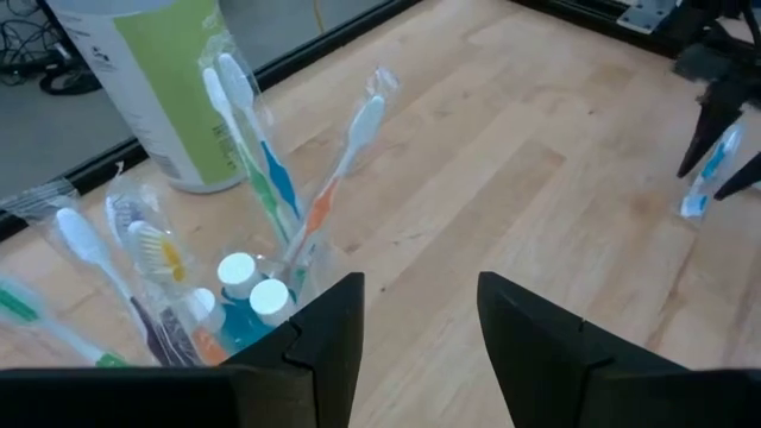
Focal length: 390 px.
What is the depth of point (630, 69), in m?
0.521
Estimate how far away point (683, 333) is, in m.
0.307
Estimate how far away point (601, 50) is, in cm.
54.9
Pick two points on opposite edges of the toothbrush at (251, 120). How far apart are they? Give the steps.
Real span ≈ 12.1 cm
Edges: (221, 54), (298, 219)
Apparent span = √((298 - 221)² + (219 - 54)²) = 182 px
